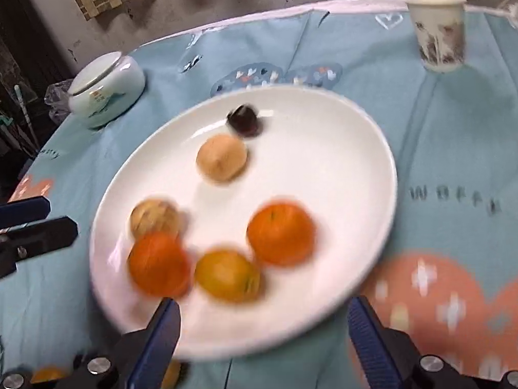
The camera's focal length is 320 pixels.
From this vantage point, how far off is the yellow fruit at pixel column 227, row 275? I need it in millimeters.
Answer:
181 mm
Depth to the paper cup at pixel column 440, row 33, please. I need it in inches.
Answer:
9.7 in
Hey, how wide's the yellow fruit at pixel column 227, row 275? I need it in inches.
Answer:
1.7 in
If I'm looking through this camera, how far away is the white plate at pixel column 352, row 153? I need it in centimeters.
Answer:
23.5 cm
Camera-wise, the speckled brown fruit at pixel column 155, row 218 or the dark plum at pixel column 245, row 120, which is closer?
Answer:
the speckled brown fruit
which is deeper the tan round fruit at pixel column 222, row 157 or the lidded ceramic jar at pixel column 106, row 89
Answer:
the lidded ceramic jar
